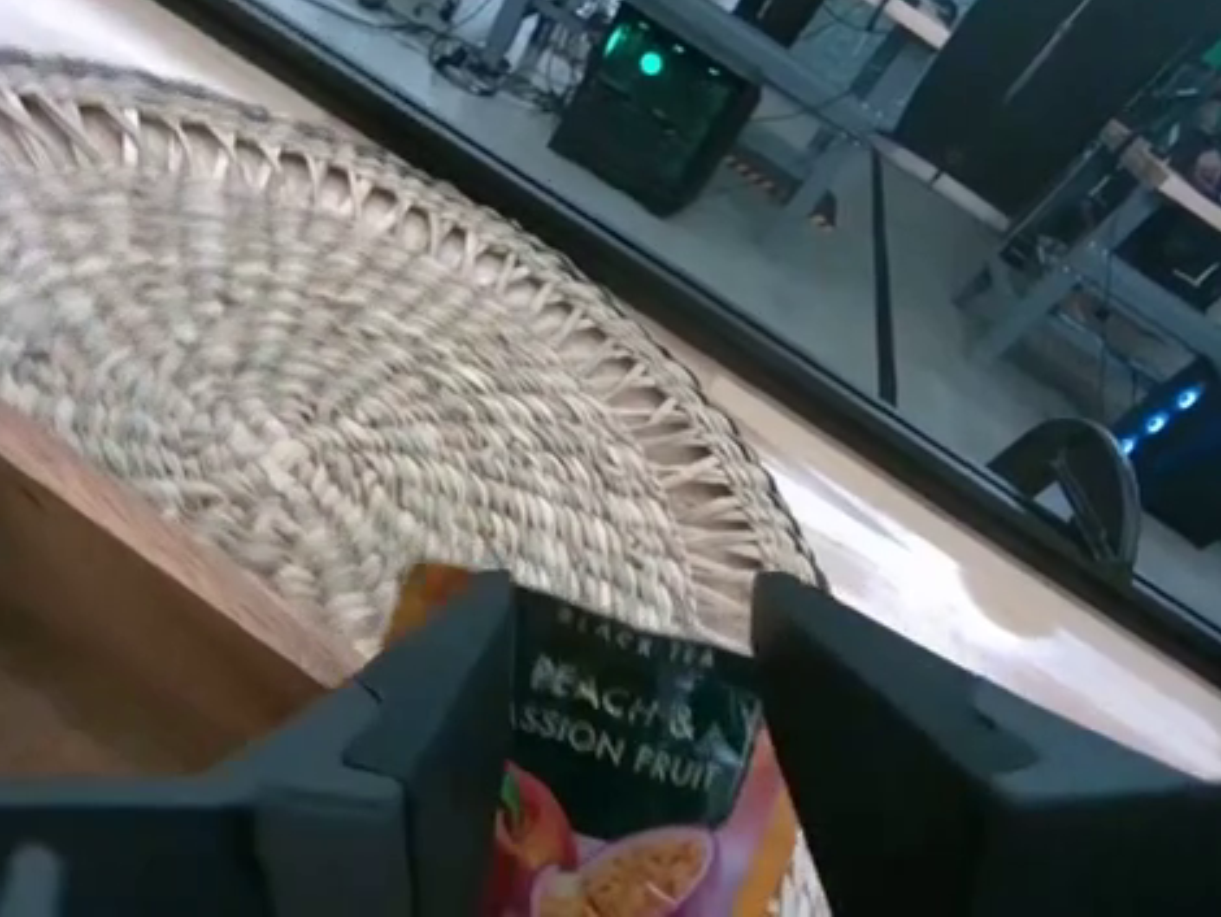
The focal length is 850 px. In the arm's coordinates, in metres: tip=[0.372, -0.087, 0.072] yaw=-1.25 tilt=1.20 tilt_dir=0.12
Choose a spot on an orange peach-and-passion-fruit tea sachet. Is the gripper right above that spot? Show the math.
Orange peach-and-passion-fruit tea sachet: at (645, 814)
Where the gripper would land: (606, 625)
Offset right in the image ≈ 0.013 m
Offset up in the image ≈ -0.019 m
Image right, in the arm's axes = (cos(yaw), sin(yaw)) = (cos(-1.25), sin(-1.25)) = (0.315, -0.949)
Image up, in the arm's axes = (-sin(yaw), cos(yaw)) = (0.949, 0.315)
Move = offset right × image right + offset up × image up = 0.013 × (0.315, -0.949) + (-0.019) × (0.949, 0.315) = (-0.014, -0.018) m
Goal = tip + move = (0.372, -0.087) + (-0.014, -0.018) = (0.358, -0.105) m
Distance to move = √((-0.014)² + (-0.018)²) = 0.023 m
Lined up (within 0.02 m)? 0.023 ≥ 0.02, so no
